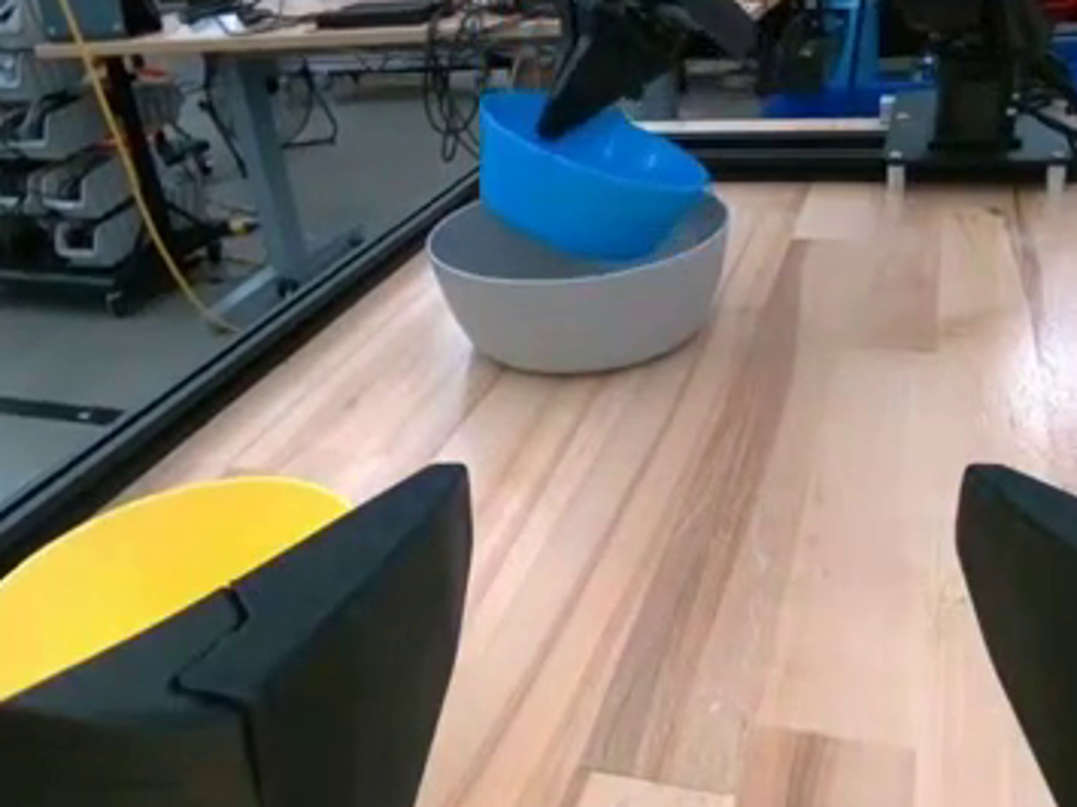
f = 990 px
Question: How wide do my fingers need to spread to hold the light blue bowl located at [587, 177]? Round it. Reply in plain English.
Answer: 4 in, roughly.

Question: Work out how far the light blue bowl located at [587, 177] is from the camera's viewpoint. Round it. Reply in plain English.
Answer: Somewhere near 18 in.

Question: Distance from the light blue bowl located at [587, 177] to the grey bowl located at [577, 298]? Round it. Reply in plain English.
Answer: Roughly 2 in.

